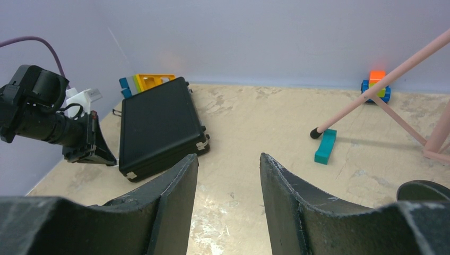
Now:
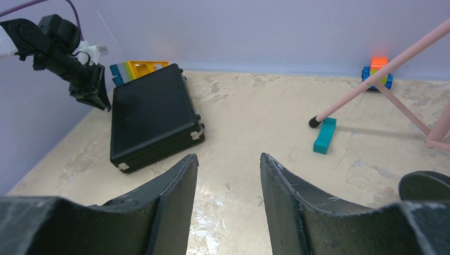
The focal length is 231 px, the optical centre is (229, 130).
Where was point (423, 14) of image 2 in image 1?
[417, 31]
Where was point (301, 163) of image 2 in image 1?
[302, 173]
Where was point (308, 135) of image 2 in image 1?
[309, 145]
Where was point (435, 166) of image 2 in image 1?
[433, 176]
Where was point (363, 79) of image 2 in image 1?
[362, 92]
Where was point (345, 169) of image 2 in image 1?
[345, 178]
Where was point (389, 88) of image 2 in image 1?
[386, 101]
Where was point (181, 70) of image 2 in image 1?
[187, 83]
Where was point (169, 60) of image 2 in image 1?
[175, 73]
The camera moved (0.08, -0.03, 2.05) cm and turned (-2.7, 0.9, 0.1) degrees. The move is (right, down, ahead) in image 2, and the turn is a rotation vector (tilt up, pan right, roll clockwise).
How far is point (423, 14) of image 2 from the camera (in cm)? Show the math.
Same point in image 1: (417, 31)
Lens distortion: small
With the camera's turn undone = (417, 31) rotated by (2.7, -0.9, -0.1) degrees = (415, 19)
Disparity in x = 415 − 423 = -8 px, too small to triangulate
Depth by eye ≈ 44.9 cm
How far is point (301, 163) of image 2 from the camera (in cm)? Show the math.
Same point in image 1: (302, 173)
Lens distortion: small
With the camera's turn undone = (302, 173) rotated by (2.7, -0.9, -0.1) degrees = (298, 162)
Disparity in x = 298 − 301 = -3 px, too small to triangulate
Depth by eye ≈ 44.2 cm
